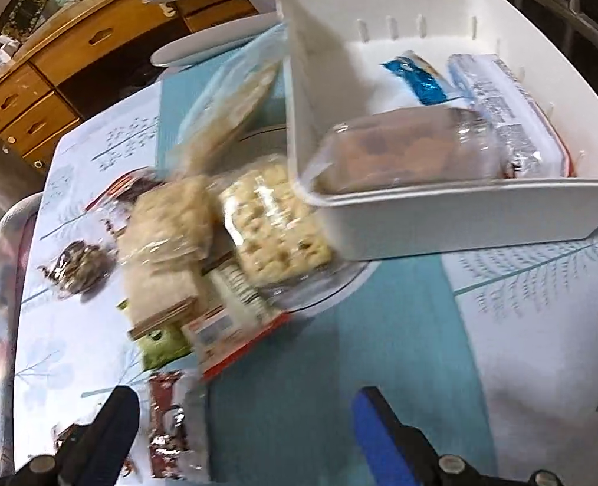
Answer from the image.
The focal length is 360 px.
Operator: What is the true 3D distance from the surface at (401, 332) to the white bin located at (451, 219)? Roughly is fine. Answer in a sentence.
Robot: The direct distance between the surface at (401, 332) and the white bin located at (451, 219) works out to 8cm.
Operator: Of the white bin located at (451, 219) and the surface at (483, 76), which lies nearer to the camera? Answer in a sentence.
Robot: Of the two, the white bin located at (451, 219) and the surface at (483, 76), the one nearest the camera is the white bin located at (451, 219).
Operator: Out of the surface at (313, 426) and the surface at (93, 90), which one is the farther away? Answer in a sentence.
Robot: Of the surface at (313, 426) and the surface at (93, 90), the one farther from the camera is the surface at (93, 90).
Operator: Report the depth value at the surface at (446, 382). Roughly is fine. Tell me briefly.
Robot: The surface at (446, 382) lies at roughly 21cm from the camera.
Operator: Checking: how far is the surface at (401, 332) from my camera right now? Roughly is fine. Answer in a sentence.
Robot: Looking through the camera, the surface at (401, 332) is about 23cm away.
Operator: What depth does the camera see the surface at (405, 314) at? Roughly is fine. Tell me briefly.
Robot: The surface at (405, 314) sits 24cm from the camera.
